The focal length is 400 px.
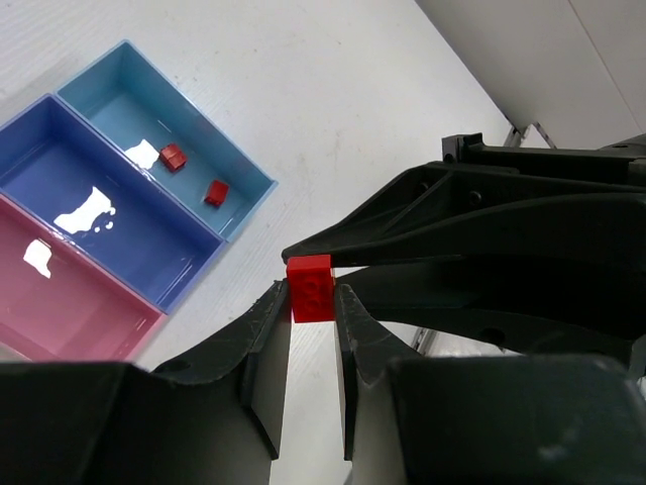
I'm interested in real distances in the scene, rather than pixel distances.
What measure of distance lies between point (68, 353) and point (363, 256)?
0.296 metres

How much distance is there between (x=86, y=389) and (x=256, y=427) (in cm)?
6.4

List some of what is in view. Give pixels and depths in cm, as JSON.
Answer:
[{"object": "light blue bin", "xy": [131, 96], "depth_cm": 36.8}]

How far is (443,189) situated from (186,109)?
263 mm

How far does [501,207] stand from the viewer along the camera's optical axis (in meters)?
0.130

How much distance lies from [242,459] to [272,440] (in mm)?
34

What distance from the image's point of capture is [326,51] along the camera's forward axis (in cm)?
50.0

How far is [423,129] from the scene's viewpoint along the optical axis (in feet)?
1.881

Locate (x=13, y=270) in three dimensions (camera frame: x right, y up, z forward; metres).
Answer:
(-0.247, -0.018, 0.309)

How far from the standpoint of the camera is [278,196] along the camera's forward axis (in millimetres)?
440

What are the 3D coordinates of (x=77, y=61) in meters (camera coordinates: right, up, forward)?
(-0.225, 0.169, 0.353)

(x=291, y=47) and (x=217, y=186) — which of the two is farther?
(x=291, y=47)

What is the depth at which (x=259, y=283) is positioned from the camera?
0.416m

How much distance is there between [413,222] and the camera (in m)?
0.159

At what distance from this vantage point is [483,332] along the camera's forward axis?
0.148 meters

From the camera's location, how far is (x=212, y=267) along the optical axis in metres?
0.394

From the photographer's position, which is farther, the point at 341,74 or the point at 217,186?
the point at 341,74

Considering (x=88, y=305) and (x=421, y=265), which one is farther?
(x=88, y=305)
